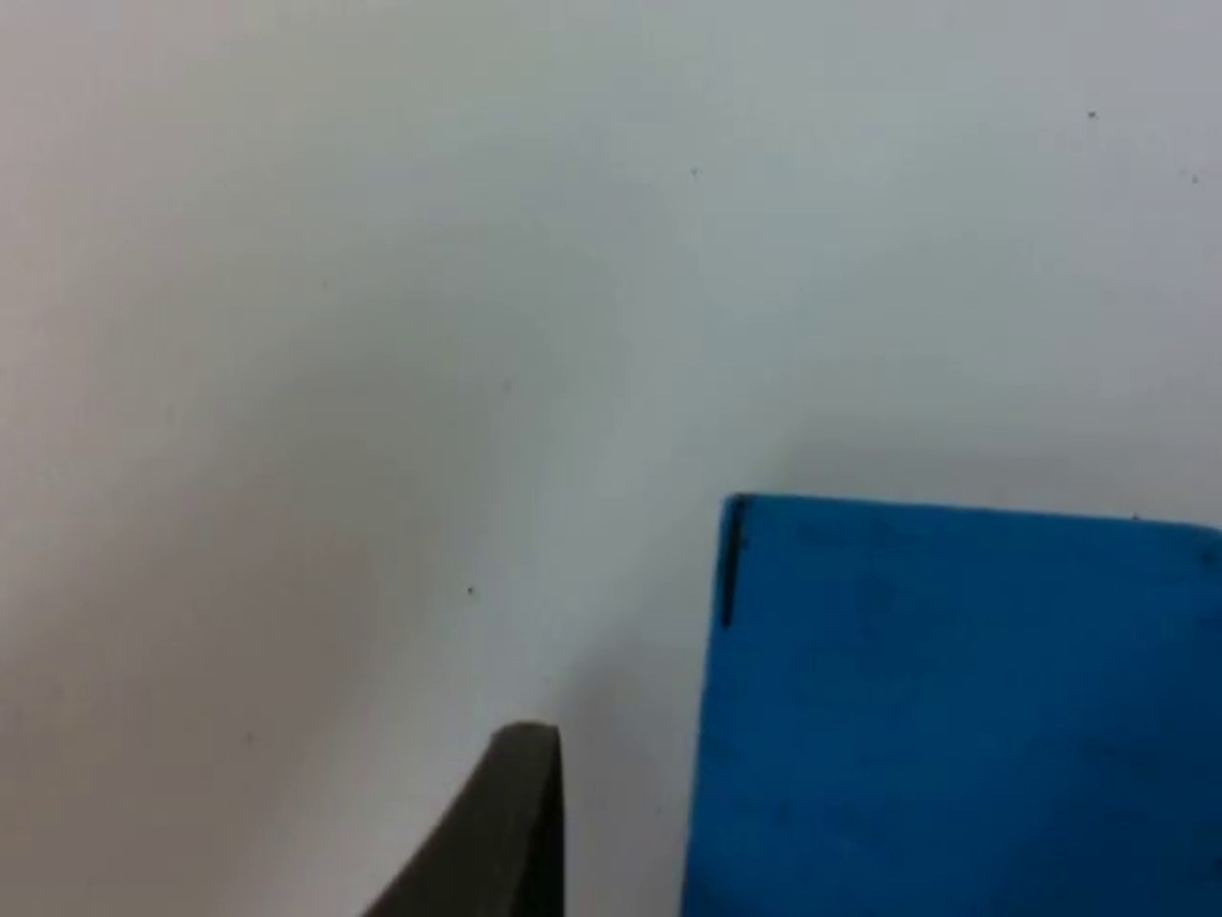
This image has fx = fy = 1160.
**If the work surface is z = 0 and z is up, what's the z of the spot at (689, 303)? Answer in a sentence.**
It's 0 cm up.

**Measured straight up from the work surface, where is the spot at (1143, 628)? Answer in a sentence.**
It's 5 cm up.

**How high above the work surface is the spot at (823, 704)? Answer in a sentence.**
It's 5 cm up.

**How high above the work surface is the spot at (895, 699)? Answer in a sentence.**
It's 5 cm up.

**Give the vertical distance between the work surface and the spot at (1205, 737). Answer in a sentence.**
It's 5 cm up.

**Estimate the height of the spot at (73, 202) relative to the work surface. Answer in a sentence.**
It's 0 cm up.

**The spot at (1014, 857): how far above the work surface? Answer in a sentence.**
It's 5 cm up.

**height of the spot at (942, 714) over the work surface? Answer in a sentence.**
Its height is 5 cm.

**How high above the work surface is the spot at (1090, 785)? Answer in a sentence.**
Its height is 5 cm.

